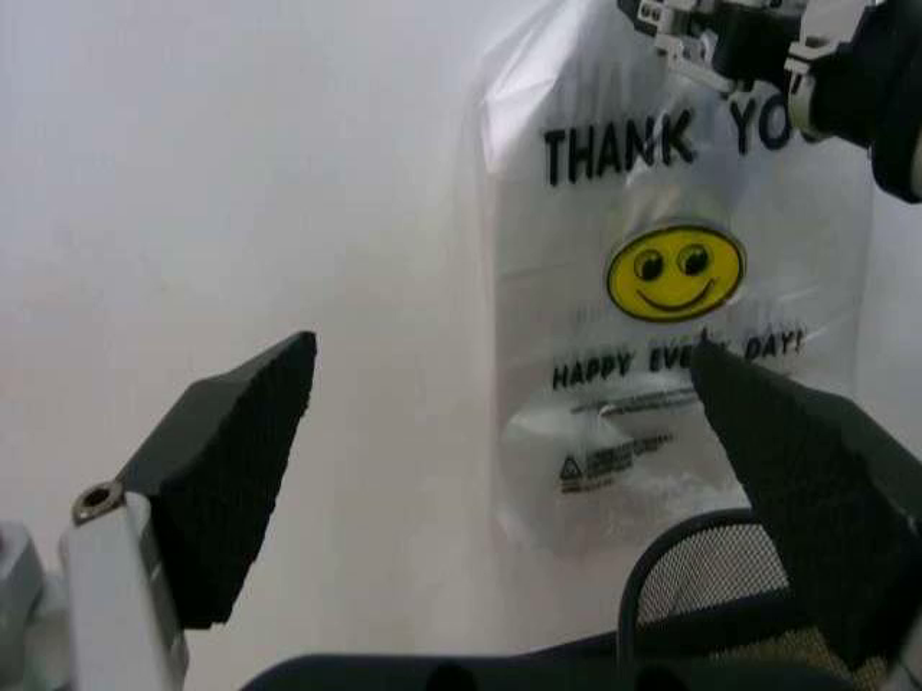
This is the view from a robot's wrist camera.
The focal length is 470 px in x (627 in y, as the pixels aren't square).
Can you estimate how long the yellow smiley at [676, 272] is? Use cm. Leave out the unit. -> 11.4
